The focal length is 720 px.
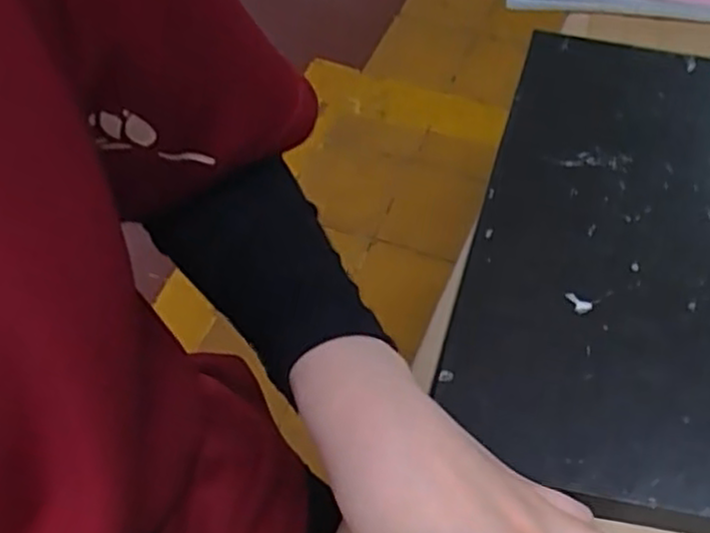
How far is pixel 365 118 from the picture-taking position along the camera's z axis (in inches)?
55.78

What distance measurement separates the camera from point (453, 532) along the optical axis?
254mm

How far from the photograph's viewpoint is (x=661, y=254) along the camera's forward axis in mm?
361

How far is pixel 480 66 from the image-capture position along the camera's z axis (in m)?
1.420

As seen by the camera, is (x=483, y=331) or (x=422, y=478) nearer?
(x=422, y=478)

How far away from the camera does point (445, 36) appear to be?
1.475 m

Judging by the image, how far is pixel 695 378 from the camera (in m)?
0.321

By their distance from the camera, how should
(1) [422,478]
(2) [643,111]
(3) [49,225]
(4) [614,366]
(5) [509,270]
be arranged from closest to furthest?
(3) [49,225], (1) [422,478], (4) [614,366], (5) [509,270], (2) [643,111]

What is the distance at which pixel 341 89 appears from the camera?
144.6 cm

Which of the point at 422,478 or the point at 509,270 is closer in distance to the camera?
the point at 422,478

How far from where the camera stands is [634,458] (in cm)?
30.9

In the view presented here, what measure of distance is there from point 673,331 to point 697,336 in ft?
0.040

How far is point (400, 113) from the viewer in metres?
1.386

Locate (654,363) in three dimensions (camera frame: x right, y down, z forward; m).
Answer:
(0.146, 0.046, 0.330)

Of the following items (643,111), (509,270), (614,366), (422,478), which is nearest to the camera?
(422,478)

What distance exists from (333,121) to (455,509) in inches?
48.73

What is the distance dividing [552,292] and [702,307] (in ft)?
0.253

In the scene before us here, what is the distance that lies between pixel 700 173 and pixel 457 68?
3.661 feet

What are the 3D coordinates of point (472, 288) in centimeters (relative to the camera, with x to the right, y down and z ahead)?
(6.2, 1.1, 37.1)

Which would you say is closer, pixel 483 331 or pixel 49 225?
pixel 49 225

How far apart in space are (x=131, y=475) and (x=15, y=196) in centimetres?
13.4

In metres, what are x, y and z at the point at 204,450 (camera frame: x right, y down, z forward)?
(-0.086, 0.110, 0.446)

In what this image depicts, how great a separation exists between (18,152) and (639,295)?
271mm
